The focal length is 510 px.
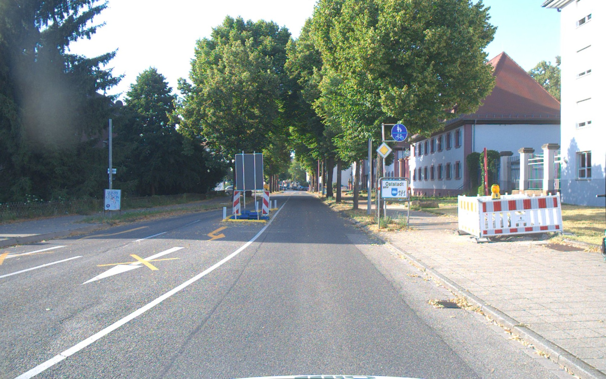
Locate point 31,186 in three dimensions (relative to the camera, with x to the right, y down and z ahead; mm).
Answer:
(-14893, 6, 27470)

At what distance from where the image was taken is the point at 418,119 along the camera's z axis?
18212 millimetres

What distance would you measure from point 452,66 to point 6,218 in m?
17.1

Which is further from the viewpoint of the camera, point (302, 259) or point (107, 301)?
point (302, 259)

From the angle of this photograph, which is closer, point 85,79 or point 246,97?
point 85,79

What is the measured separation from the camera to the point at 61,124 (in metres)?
27.6

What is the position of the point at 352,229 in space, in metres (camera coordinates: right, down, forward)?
(1.61, 1.50, 18.65)

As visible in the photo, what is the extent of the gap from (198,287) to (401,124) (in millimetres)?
11701

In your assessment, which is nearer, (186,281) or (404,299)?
(404,299)

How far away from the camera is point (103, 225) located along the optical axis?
1879cm

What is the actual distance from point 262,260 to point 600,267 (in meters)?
6.49

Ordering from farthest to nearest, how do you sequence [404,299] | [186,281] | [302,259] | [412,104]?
[412,104], [302,259], [186,281], [404,299]

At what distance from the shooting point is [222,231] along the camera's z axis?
17243mm

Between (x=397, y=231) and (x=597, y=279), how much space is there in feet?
28.9

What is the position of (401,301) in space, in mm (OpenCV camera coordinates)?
(1306, 1541, 7156)

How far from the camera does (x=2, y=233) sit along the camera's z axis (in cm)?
1483

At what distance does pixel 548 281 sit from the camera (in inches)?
316

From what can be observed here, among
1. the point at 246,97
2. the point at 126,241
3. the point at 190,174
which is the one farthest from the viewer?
the point at 190,174

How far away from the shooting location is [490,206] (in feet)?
43.8

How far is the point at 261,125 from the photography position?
135 feet

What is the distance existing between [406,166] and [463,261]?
64.8 meters

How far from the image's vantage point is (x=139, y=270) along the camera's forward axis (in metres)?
9.29

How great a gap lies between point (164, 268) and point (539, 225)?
377 inches
